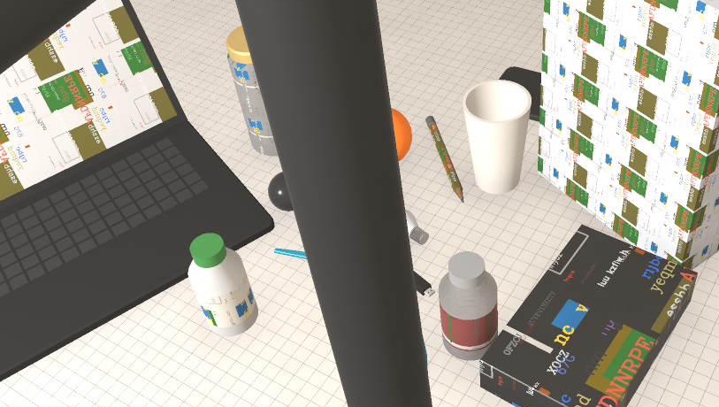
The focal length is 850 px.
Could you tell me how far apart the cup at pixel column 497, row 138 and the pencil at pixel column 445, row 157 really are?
~110 mm.
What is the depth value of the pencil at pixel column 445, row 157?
~922 mm.
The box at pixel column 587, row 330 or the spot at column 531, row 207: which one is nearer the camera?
The box at pixel column 587, row 330.
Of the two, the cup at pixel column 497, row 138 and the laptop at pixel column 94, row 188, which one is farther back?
The laptop.
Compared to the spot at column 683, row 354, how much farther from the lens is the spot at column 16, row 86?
~208 mm.
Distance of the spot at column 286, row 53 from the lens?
~300 mm.
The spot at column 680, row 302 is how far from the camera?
~719 mm.
